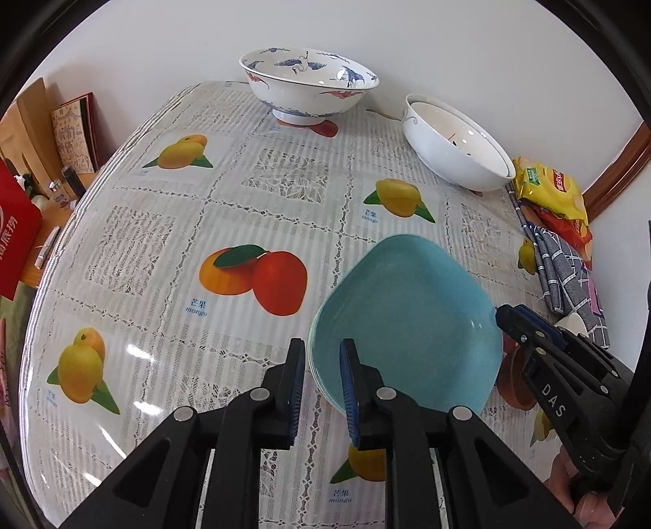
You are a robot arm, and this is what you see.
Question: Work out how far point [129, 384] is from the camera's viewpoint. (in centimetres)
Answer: 12.9 centimetres.

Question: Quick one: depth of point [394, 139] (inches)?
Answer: 12.6 inches.

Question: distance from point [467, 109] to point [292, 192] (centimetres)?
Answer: 39.0 centimetres.

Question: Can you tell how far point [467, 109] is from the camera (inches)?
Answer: 12.6 inches.

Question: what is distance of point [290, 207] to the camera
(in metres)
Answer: 0.218 metres.

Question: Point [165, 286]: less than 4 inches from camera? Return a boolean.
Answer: False

